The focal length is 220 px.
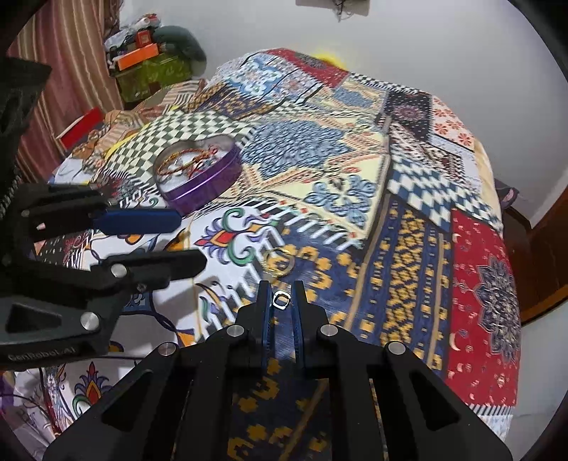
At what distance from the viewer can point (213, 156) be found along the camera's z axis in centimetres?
22.2

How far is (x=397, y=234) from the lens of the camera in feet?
0.543

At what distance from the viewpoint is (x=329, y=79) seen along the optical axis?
0.517m

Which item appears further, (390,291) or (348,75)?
(348,75)

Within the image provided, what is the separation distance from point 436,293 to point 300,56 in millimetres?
732

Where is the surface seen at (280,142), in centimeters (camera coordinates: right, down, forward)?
(0.4, -11.2, 25.0)

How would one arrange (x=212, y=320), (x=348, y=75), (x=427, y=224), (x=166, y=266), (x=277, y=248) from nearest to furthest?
(x=166, y=266) < (x=212, y=320) < (x=277, y=248) < (x=427, y=224) < (x=348, y=75)

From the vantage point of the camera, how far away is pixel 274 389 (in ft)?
0.297

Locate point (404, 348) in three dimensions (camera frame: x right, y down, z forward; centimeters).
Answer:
(4.7, 4.2, 6.3)

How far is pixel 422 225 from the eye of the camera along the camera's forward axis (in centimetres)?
17.5

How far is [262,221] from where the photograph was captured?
0.157 m

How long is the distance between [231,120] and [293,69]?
30.6 centimetres

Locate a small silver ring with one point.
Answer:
(281, 300)

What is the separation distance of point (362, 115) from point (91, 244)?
0.421 metres

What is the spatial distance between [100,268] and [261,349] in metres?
0.073

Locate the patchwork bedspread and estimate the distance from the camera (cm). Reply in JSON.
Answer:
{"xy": [408, 248], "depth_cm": 16.1}

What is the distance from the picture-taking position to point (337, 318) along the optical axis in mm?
115

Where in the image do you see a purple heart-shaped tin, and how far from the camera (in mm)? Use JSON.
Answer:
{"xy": [199, 174], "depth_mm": 189}

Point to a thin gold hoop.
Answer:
(280, 263)

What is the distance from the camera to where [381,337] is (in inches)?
4.33

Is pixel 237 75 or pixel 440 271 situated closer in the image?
pixel 440 271
